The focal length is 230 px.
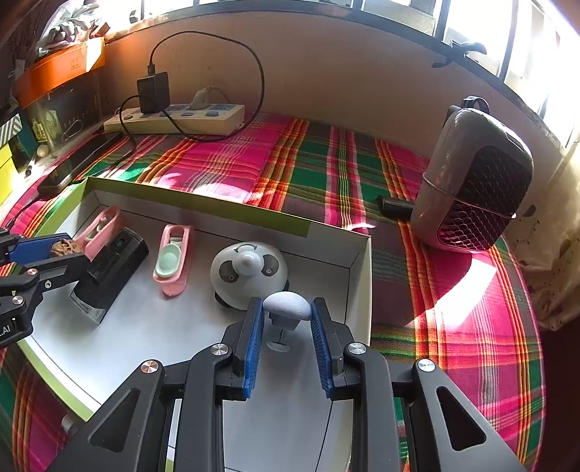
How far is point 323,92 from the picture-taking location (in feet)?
1.070

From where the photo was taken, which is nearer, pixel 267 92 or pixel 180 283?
pixel 180 283

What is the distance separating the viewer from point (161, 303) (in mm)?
123

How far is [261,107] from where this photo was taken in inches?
14.21

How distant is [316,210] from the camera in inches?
7.75

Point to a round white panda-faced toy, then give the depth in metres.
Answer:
(248, 272), 0.124 metres

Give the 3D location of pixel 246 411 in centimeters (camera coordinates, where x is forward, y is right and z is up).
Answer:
(9.1, -2.2, -8.8)

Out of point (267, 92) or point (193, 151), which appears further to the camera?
point (267, 92)

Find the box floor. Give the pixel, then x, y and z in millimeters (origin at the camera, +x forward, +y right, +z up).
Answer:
(136, 333), at (107, -92, -57)

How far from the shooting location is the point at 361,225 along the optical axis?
0.195 metres

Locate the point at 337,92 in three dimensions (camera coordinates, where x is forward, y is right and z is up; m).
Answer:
(0.322, 0.079, 0.235)

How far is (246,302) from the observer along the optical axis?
0.124 metres

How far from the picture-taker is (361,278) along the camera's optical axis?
5.00 inches

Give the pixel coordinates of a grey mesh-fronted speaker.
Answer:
(474, 182)

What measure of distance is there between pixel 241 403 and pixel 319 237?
4.17 inches

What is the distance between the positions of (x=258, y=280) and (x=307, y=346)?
4.7 centimetres

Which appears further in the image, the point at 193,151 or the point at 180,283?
the point at 193,151

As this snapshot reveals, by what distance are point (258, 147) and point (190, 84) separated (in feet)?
0.798

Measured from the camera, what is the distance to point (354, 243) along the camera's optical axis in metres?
0.139

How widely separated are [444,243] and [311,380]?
0.520 feet
